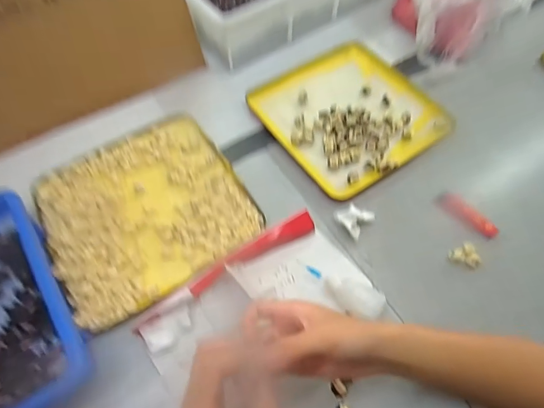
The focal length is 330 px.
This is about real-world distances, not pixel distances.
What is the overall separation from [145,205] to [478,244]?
0.429 meters

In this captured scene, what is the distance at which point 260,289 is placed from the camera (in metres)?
0.383

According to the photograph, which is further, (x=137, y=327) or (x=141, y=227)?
(x=141, y=227)

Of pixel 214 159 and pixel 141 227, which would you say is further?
pixel 214 159

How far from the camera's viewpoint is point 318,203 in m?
0.448

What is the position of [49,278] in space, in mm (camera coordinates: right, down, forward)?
(-229, 77, 344)

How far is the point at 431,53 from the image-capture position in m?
0.536

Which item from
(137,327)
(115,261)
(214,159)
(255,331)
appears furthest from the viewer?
(214,159)

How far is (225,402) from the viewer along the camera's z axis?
245mm

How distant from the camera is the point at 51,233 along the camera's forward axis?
1.357ft

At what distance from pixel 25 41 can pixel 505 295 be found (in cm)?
67.3

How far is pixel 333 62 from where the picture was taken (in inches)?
22.47

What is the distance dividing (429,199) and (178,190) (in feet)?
1.104

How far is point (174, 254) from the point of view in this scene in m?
0.410

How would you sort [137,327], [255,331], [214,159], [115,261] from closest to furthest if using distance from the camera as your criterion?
[255,331]
[137,327]
[115,261]
[214,159]

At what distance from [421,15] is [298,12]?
0.195 meters

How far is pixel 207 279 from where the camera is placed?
37.9cm

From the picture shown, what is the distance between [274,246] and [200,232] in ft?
0.310

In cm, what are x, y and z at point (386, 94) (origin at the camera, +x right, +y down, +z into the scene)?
(17.8, -17.0, 52.1)

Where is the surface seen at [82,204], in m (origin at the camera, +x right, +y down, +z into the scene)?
(-0.247, 0.001, 0.435)

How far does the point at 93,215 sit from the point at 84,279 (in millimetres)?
86

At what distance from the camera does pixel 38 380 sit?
1.099ft
